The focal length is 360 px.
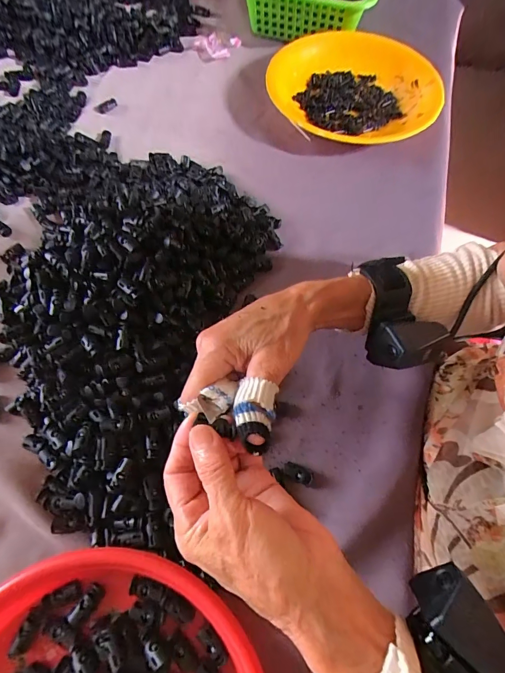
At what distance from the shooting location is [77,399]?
317mm

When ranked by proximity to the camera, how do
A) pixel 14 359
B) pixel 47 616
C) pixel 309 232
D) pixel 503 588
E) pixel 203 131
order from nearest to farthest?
1. pixel 503 588
2. pixel 47 616
3. pixel 14 359
4. pixel 309 232
5. pixel 203 131

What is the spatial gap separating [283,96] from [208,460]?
0.533 m

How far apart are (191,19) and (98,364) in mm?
665

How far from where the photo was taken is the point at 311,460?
333 mm

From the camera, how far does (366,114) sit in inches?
20.66

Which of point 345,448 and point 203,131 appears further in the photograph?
point 203,131

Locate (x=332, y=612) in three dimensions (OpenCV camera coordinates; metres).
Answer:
(0.040, 0.139, 0.179)

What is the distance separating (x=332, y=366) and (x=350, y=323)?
8.9 cm

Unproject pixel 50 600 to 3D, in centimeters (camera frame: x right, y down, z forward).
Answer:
(-15.7, 20.6, 27.8)

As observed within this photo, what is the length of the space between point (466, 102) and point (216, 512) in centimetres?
188.7

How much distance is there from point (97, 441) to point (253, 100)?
53.3cm

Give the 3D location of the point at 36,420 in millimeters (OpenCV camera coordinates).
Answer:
(-196, 77, 324)

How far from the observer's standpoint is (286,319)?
24.0 cm

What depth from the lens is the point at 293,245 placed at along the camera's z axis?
43.2 centimetres

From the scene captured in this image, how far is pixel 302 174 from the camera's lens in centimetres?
48.6

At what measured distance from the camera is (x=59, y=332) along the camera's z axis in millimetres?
334

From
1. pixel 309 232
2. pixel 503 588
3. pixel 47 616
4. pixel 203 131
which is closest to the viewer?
pixel 503 588

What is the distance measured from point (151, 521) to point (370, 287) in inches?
10.14

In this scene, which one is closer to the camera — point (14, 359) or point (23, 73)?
point (14, 359)

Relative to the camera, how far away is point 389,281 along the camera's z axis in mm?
283

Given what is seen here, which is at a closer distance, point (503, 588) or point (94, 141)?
point (503, 588)

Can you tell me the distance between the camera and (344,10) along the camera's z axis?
1.788ft
